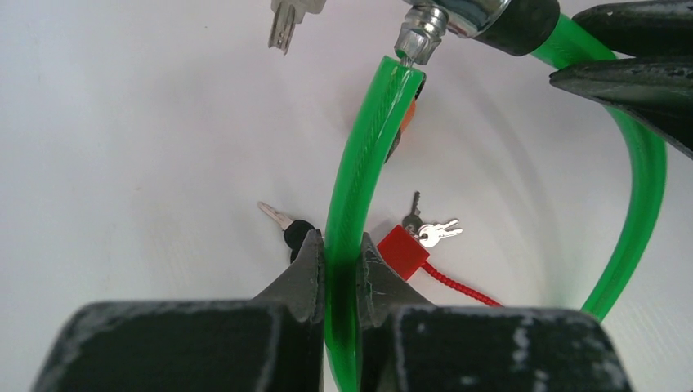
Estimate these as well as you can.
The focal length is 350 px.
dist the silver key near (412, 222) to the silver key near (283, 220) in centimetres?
9.6 cm
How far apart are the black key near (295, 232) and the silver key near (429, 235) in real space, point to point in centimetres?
9.7 cm
